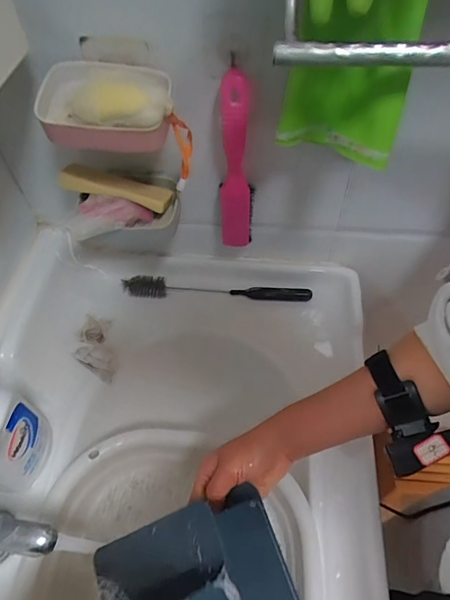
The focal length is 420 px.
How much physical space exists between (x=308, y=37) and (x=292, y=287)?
1.300 ft

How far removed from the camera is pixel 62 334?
0.59 m

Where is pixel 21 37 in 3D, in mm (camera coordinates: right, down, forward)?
(-188, -243, 387)

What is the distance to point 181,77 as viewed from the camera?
1.481 feet

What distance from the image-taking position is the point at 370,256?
0.64 m

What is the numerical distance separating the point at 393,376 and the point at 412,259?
309 mm

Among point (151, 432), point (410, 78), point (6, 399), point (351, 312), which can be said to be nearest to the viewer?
point (410, 78)

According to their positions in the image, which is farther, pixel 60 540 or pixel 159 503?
pixel 159 503

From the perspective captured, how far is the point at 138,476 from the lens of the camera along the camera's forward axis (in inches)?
21.67

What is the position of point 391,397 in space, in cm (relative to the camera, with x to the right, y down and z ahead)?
(15.1, 8.9, 38.0)

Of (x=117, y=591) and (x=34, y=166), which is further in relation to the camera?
(x=34, y=166)

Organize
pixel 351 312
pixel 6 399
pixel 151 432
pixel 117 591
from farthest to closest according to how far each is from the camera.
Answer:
pixel 351 312 → pixel 151 432 → pixel 6 399 → pixel 117 591

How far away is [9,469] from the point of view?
0.45m

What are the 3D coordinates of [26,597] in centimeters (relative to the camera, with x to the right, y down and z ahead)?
(-21.6, 32.3, 45.4)

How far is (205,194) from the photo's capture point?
0.57 m

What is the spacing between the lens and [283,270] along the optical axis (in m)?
0.66

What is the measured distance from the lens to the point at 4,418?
432 millimetres

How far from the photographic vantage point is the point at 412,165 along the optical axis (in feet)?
1.62

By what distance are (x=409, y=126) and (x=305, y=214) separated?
8.02 inches

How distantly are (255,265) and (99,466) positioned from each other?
362 mm

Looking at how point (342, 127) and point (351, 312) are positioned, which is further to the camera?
point (351, 312)

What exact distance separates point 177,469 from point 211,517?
0.749 ft

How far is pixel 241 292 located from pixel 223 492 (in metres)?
0.33
